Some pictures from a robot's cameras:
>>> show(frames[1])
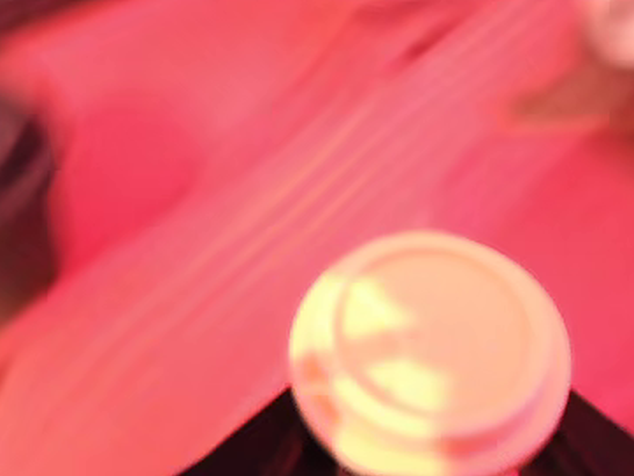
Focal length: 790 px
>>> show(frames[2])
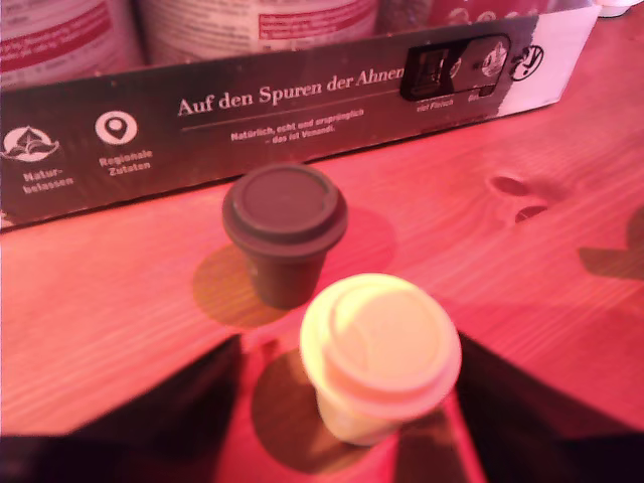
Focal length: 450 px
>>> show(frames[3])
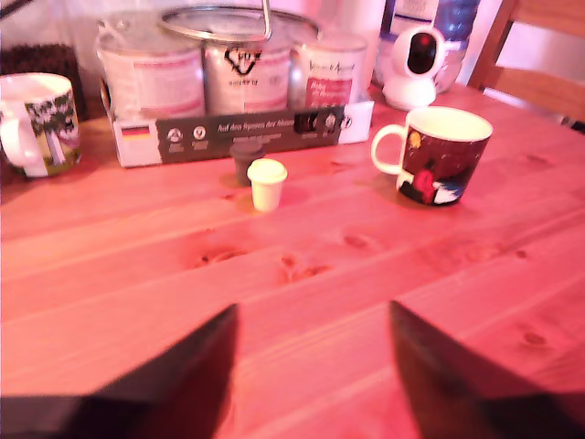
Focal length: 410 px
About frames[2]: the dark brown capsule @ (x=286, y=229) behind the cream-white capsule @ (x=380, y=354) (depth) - 2.1 cm
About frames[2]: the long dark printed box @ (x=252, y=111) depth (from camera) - 16.8 cm
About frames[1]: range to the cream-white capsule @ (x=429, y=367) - 9.3 cm
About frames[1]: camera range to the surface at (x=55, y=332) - 16.2 cm
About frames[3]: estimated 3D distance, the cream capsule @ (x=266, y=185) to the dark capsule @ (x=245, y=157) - 5.0 cm
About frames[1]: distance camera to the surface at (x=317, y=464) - 10.8 cm
